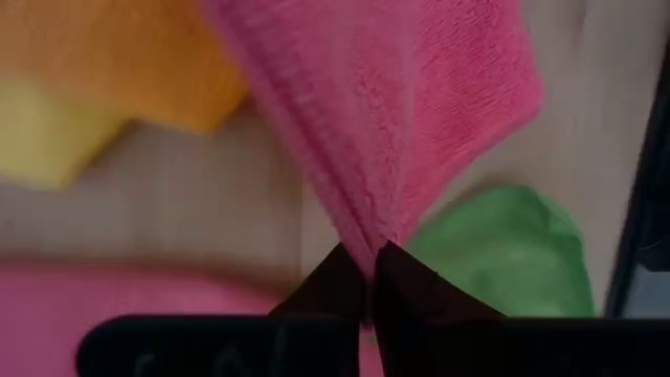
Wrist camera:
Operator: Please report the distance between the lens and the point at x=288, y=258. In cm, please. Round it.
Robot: Around 15 cm.
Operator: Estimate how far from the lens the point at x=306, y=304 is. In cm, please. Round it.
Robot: Around 6 cm.
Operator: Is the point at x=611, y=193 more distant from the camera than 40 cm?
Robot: No.
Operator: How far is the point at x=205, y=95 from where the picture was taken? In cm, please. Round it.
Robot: Around 11 cm.
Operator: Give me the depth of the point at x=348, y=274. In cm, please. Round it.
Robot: Around 7 cm.
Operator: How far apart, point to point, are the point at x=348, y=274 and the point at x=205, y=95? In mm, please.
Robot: Around 73 mm.
